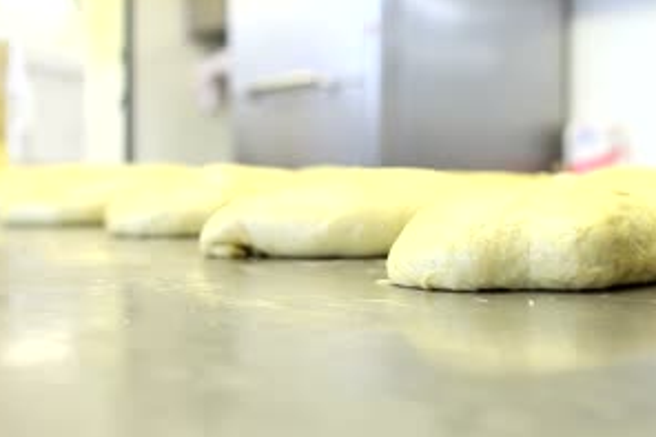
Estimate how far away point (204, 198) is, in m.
1.25
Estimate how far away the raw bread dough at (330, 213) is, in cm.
97.9
